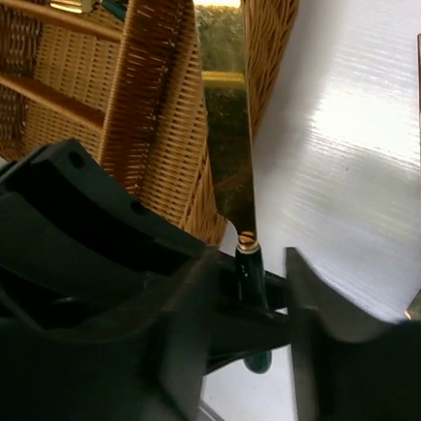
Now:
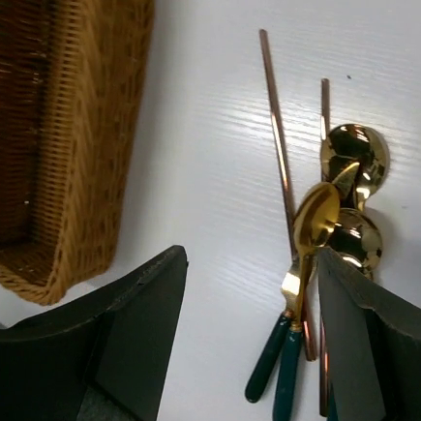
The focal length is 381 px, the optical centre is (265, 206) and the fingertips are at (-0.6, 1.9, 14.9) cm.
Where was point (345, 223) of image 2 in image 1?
out of view
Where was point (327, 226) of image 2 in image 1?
out of view
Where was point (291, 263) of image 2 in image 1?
out of view
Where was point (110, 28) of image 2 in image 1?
[261, 23]
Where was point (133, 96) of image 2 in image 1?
[264, 91]
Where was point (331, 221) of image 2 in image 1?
out of view
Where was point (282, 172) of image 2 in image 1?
out of view
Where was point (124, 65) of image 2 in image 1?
[263, 60]
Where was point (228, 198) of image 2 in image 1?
[355, 206]
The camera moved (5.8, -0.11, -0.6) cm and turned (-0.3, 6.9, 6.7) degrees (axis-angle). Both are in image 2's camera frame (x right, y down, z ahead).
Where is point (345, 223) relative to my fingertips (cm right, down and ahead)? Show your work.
In image 1: out of view, so can't triangulate
Estimated depth ≈ 22.6 cm
Right of the camera = (x − centre x) × depth ÷ focal length = (345 − 265) × 22.6 ÷ 381 = 4.7 cm
Down from the camera = (y − centre y) × depth ÷ focal length = (223 − 206) × 22.6 ÷ 381 = 1.0 cm
From the fingertips = (right, down, depth) − fingertips = (4.7, 1.0, 22.6) − (-0.6, 1.9, 14.9) = (5.3, -0.9, 7.7) cm
Between the fingers? no
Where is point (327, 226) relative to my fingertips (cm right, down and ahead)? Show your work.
In image 1: out of view, so can't triangulate
Estimated depth ≈ 23.4 cm
Right of the camera = (x − centre x) × depth ÷ focal length = (327 − 265) × 23.4 ÷ 381 = 3.8 cm
Down from the camera = (y − centre y) × depth ÷ focal length = (226 − 206) × 23.4 ÷ 381 = 1.2 cm
From the fingertips = (right, down, depth) − fingertips = (3.8, 1.2, 23.4) − (-0.6, 1.9, 14.9) = (4.4, -0.7, 8.5) cm
Between the fingers? no
